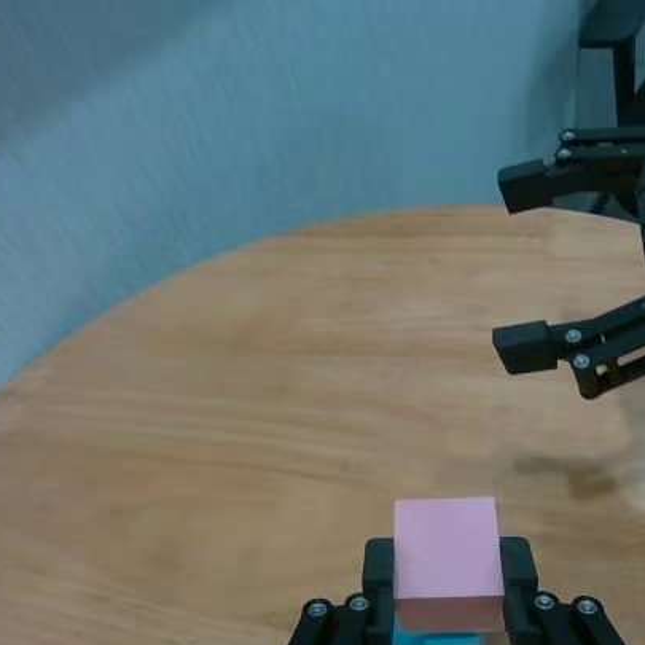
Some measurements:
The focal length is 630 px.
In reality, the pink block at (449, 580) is 3 cm wide.
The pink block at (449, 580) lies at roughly 17 cm from the camera.
